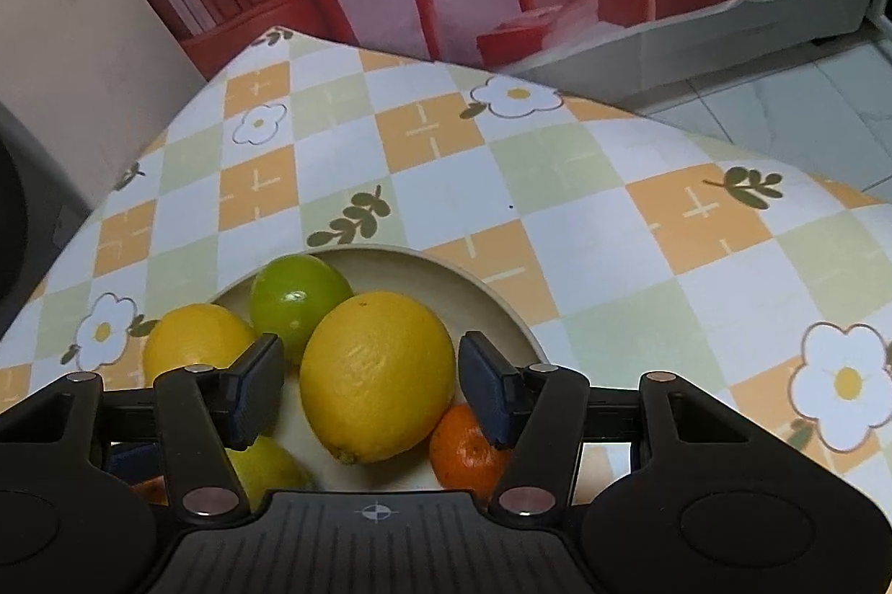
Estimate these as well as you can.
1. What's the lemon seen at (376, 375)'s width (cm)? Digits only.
5.6
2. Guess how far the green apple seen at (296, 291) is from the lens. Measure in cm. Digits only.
21.5
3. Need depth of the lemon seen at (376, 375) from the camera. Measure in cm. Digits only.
17.1
